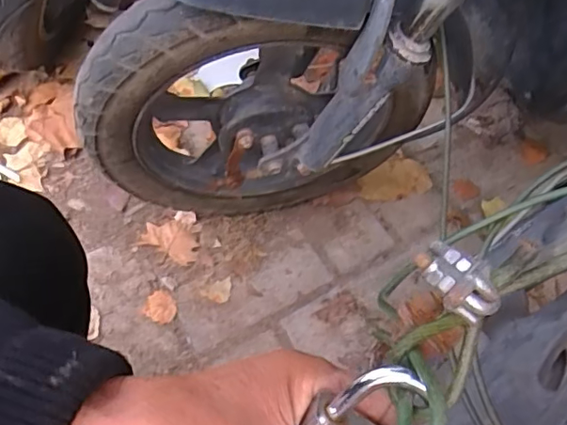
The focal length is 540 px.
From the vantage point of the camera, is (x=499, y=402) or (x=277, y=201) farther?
(x=277, y=201)

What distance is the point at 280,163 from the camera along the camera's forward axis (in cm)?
55.5

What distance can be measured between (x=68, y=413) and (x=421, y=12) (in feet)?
1.143

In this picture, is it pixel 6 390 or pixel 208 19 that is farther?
pixel 208 19

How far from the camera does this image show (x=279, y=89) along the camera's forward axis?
55.7 centimetres

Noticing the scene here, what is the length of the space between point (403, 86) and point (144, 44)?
10.28 inches

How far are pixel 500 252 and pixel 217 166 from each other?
0.348 metres

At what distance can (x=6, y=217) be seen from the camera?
0.337 meters

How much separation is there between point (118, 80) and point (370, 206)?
403 mm

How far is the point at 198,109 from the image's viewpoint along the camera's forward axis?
55.2 centimetres

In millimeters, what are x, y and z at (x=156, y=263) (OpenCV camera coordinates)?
(-161, 65, 697)

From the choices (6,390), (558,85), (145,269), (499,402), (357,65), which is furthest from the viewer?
(145,269)

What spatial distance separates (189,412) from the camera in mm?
197

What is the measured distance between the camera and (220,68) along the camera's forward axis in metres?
0.856

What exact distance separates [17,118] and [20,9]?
0.210 meters

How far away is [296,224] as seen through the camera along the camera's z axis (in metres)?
0.730

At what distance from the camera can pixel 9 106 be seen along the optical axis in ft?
2.754

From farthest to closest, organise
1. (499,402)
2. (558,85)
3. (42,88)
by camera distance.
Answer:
(42,88) > (558,85) > (499,402)

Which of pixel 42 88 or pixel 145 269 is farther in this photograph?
pixel 42 88

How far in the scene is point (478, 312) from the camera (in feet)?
0.594

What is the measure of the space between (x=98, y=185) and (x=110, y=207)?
4.1 cm

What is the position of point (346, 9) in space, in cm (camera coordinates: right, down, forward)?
(4.7, -15.0, 40.2)

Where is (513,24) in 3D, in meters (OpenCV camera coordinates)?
(0.242, -0.197, 0.566)
